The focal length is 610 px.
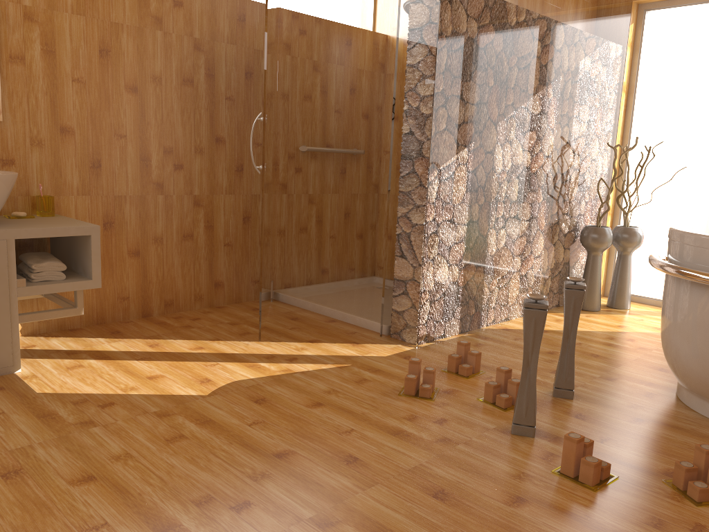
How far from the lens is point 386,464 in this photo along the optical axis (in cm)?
184

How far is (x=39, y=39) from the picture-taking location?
275 cm

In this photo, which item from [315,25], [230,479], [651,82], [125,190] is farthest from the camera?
[651,82]

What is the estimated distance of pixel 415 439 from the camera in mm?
2012

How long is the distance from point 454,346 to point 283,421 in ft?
3.98

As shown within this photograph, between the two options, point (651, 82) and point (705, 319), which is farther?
point (651, 82)

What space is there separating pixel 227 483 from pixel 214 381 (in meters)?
0.79

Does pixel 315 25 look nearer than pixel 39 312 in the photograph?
No

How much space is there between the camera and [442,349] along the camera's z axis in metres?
3.00

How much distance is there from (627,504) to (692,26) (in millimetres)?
3439

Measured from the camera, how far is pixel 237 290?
12.2 feet

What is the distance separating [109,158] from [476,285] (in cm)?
198

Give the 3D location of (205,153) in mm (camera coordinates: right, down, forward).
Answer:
(-830, -626, 3415)

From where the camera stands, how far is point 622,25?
3.98 meters

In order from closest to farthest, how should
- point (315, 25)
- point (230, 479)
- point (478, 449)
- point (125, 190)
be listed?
point (230, 479) < point (478, 449) < point (125, 190) < point (315, 25)

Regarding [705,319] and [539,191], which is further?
[539,191]

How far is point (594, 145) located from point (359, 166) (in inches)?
61.1

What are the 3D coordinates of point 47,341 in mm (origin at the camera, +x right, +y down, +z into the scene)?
(-1415, 349, 2829)

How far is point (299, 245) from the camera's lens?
3.99 meters

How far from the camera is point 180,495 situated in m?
1.62

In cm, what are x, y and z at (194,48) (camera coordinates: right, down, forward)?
(-85, -116, 327)

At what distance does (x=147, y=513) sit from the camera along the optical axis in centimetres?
153

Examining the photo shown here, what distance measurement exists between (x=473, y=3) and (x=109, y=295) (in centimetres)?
230
